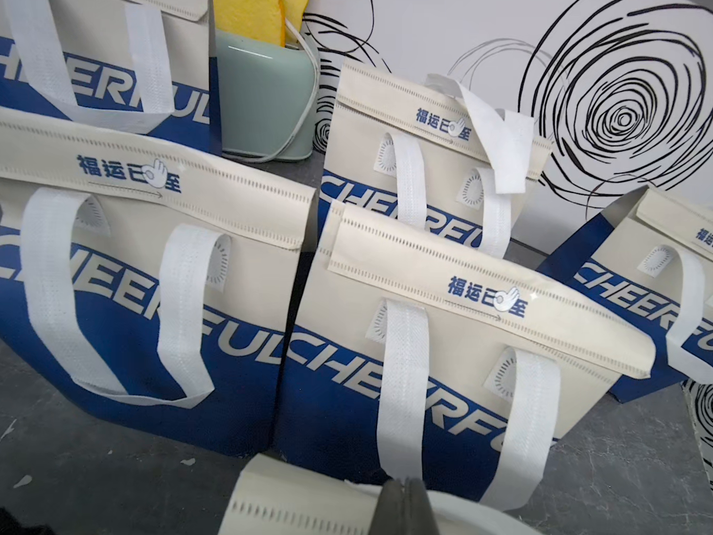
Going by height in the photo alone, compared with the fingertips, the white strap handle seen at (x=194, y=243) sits higher.
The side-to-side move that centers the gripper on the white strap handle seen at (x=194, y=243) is 111 mm to the left.
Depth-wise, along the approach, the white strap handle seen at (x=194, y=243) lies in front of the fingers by 114 mm.
